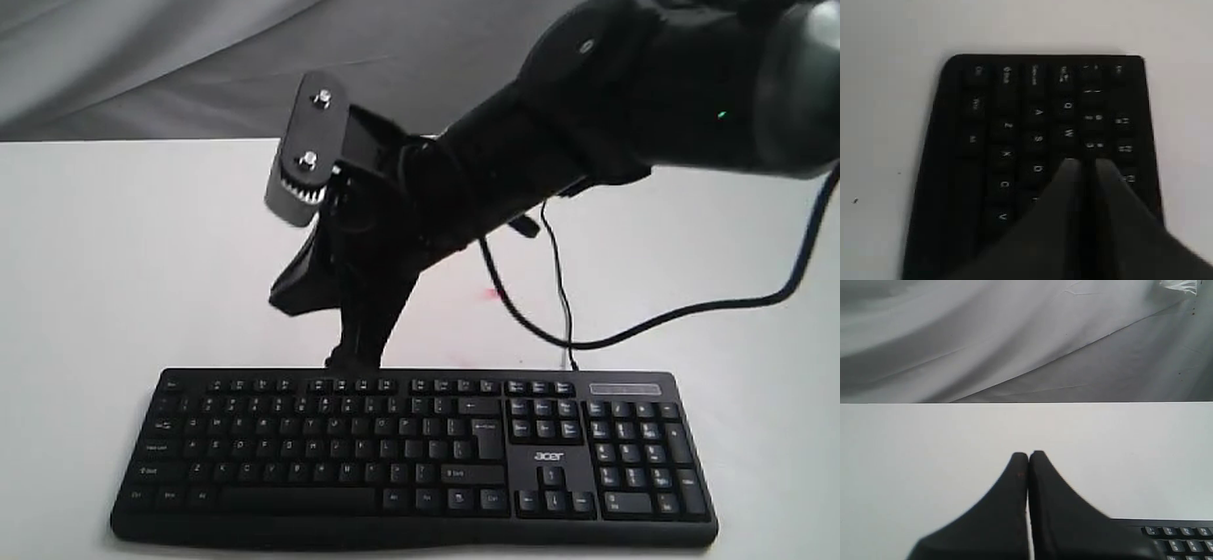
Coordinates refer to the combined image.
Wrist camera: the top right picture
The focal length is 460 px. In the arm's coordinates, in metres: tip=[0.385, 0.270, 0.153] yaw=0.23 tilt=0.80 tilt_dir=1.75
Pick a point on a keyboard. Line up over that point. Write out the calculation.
Keyboard: at (1028, 117)
Spot straight below the gripper: (1061, 265)
Offset right in the image ~ -0.024 m
Offset up in the image ~ 0.087 m
Image right, in the arm's axes = (cos(yaw), sin(yaw)) = (cos(0.23), sin(0.23)) = (0.974, 0.228)
Image up, in the arm's axes = (-sin(yaw), cos(yaw)) = (-0.228, 0.974)
Move = offset right * image right + offset up * image up = -0.024 * (0.974, 0.228) + 0.087 * (-0.228, 0.974) = (-0.043, 0.079) m
New position = tip + move = (0.385, 0.270) + (-0.043, 0.079) = (0.342, 0.349) m
Distance to move = sqrt((-0.043)**2 + 0.079**2) = 0.090 m
Already lined up (within 0.02 m)? 0.090 >= 0.02, so no
